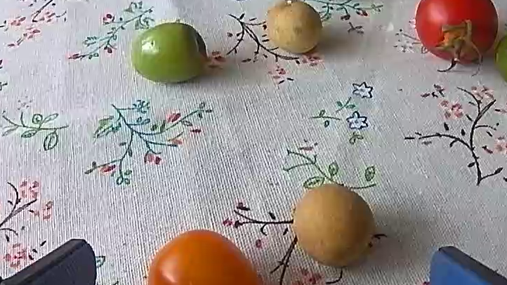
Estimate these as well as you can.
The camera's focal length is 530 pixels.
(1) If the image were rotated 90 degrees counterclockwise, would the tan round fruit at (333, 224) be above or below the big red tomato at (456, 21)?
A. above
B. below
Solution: B
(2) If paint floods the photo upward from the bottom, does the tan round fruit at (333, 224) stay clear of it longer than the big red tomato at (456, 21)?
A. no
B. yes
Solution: A
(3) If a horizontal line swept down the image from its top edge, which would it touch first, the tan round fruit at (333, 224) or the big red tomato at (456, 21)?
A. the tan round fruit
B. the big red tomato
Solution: B
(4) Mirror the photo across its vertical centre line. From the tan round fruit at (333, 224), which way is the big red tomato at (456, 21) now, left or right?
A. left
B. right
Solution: A
